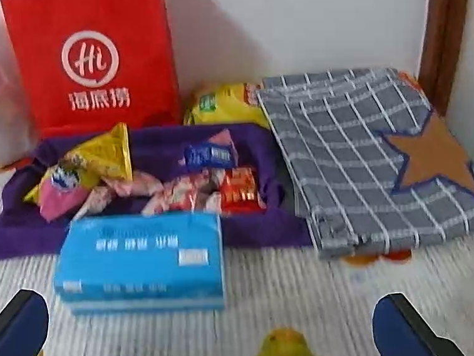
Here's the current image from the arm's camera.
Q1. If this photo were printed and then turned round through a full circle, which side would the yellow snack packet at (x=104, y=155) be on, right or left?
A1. Left

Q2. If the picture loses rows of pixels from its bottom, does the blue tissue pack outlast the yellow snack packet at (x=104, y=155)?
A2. No

